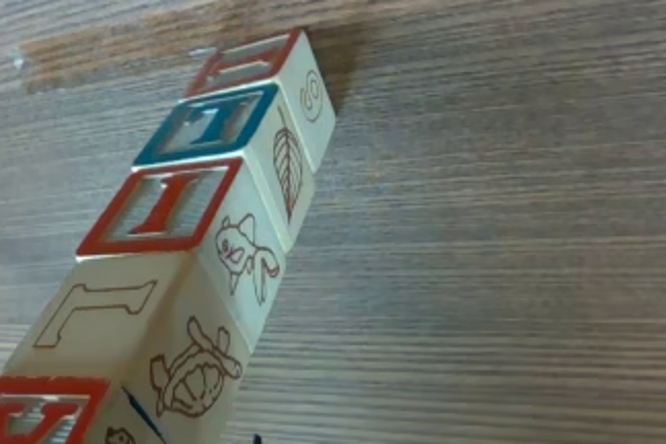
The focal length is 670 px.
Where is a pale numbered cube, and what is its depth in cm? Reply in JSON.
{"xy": [134, 325], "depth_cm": 10.8}
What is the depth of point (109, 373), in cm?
10.1
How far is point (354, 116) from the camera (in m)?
0.197
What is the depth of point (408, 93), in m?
0.188
